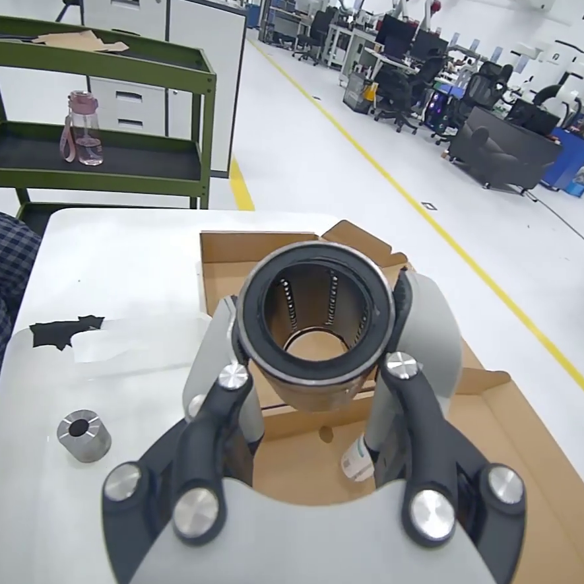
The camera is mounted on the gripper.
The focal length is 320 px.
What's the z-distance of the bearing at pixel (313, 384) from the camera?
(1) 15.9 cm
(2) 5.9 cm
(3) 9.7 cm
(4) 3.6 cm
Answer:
(3)
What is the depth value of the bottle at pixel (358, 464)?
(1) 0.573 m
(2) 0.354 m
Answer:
(2)
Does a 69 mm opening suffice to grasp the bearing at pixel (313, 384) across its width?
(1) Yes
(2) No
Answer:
(1)
